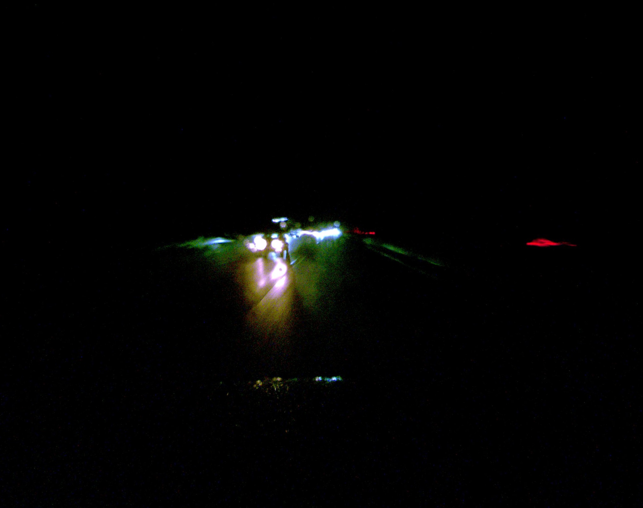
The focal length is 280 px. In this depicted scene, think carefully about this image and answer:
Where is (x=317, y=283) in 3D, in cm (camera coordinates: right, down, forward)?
(-15, 92, 892)

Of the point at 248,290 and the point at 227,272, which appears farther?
the point at 227,272

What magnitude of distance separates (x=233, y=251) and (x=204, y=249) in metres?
5.59

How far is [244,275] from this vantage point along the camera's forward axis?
35.5ft

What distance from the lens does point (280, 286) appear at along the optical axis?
8.60 m

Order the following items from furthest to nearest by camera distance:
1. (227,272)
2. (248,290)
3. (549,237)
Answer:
1. (549,237)
2. (227,272)
3. (248,290)

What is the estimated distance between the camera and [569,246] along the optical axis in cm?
1879

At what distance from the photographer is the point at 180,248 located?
2777 cm

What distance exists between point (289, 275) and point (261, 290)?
2664mm

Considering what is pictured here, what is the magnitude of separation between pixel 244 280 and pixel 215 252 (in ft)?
47.6

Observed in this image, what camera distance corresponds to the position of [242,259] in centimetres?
1727

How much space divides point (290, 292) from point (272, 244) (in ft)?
35.9

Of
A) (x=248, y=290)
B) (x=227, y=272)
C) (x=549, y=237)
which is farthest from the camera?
(x=549, y=237)

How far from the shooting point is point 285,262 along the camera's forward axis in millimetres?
14781

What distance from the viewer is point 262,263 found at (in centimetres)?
1462

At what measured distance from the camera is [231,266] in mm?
13723

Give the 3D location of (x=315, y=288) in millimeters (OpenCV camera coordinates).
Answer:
(-182, 981, 8098)

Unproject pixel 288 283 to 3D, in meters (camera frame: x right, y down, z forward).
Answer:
(-1.05, 0.92, 9.02)

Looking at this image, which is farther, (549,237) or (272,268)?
(549,237)

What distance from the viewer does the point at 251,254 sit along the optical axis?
67.4 ft

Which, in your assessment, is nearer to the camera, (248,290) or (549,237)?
(248,290)

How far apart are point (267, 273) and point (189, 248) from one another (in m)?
17.3

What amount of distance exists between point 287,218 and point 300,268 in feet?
103
